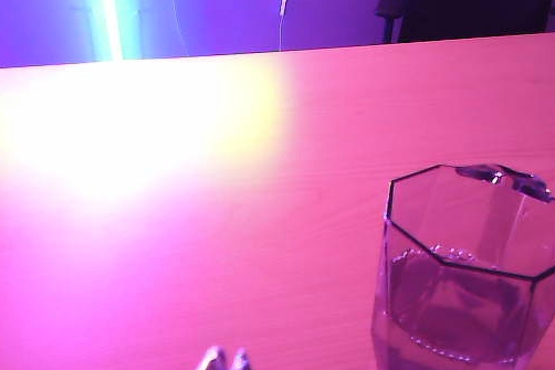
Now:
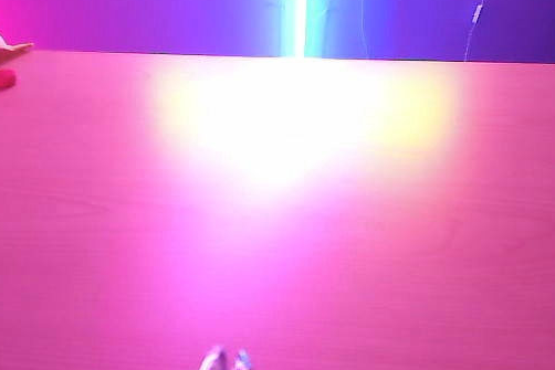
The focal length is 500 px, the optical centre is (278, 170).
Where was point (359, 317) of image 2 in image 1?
[135, 313]
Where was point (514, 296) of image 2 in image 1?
[281, 260]
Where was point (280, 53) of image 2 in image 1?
[95, 58]
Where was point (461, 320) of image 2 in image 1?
[232, 293]
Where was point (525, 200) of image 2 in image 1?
[297, 173]
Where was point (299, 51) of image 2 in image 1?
[116, 54]
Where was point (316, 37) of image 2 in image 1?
[132, 38]
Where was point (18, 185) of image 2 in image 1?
out of view
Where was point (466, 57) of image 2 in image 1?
[280, 47]
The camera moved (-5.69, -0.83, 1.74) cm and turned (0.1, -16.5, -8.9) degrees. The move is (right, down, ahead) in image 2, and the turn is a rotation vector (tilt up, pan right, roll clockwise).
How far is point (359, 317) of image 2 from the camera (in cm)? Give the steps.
In image 1: (135, 313)
Lens distortion: small
Without the rotation = (135, 313) rotated by (-0.1, 16.5, 8.9) degrees = (263, 296)
Parallax in x = 263 - 359 = -96 px
Pixels from centre = 263 - 278 = -15 px
Depth = (focal length * move right - pixels from centre * move ahead) / parallax = (500 * (-5.69) - (-15) * 1.74) / (-96) = (-2845 - (-26.1)) / (-96) = -2818.9 / (-96) = 29.4 cm
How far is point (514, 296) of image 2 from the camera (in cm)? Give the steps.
In image 1: (281, 260)
Lens distortion: small
Without the rotation = (281, 260) rotated by (-0.1, 16.5, 8.9) degrees = (414, 275)
Parallax in x = 414 - 514 = -100 px
Pixels from centre = 414 - 278 = 136 px
Depth = (focal length * move right - pixels from centre * move ahead) / parallax = (500 * (-5.69) - 136 * 1.74) / (-100) = (-2845 - 236.64) / (-100) = -3081.64 / (-100) = 30.8 cm
